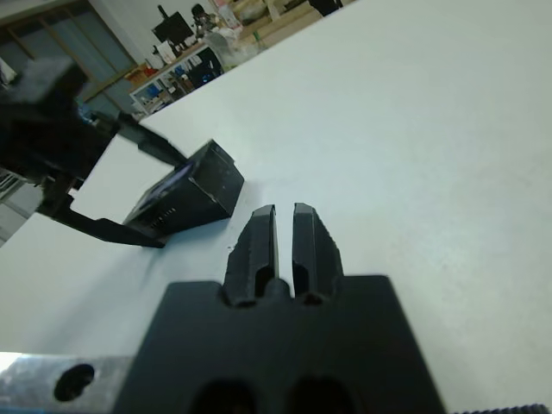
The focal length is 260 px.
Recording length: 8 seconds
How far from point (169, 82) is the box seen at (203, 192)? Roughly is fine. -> 356 cm.
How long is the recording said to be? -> 8 seconds
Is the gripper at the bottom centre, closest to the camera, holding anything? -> No, nothing
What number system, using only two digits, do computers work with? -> Binary
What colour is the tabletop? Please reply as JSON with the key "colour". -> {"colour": "white"}
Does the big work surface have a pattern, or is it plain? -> The surface looks plain and smooth, with no pattern.
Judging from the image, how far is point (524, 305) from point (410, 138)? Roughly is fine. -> 12 cm.
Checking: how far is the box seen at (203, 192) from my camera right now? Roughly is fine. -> 19 cm.
